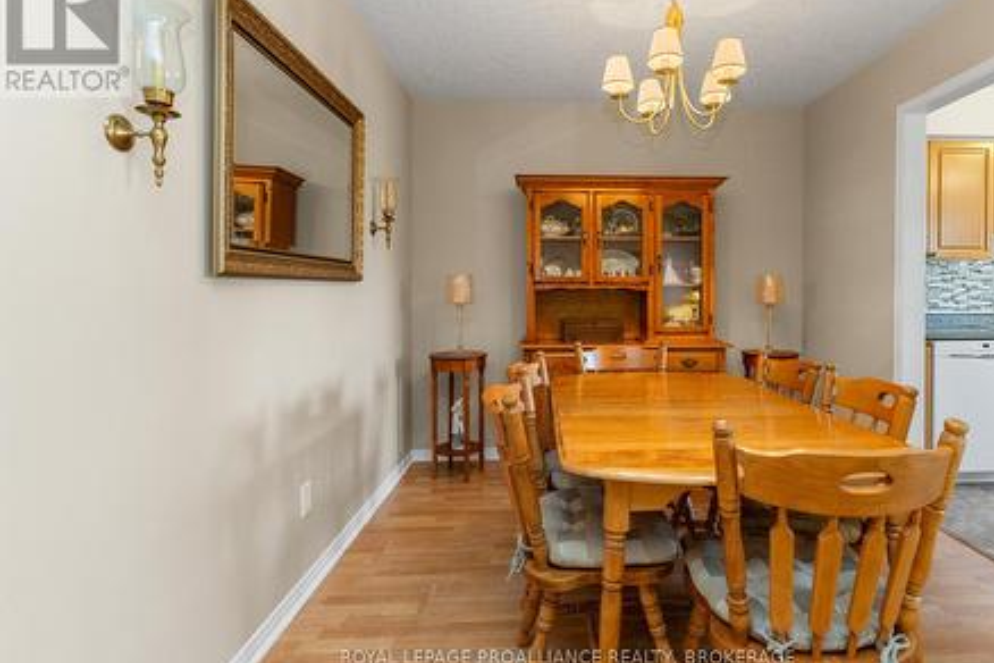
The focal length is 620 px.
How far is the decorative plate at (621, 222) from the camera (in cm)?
406.2
